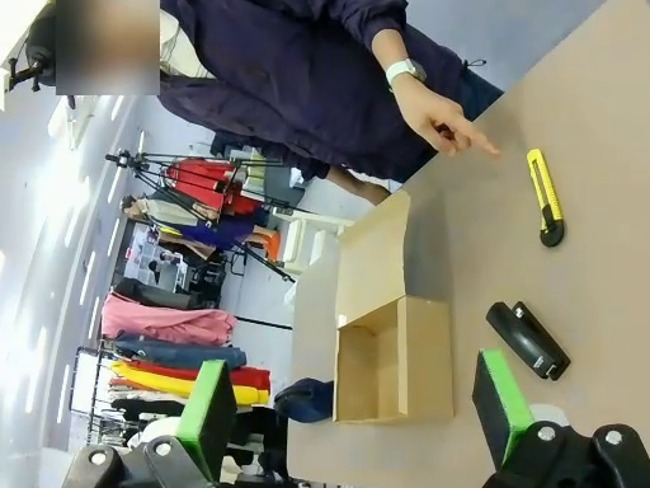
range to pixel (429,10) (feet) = 8.0
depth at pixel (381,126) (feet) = 2.9
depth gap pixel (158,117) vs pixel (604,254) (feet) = 16.9
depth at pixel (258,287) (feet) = 17.3
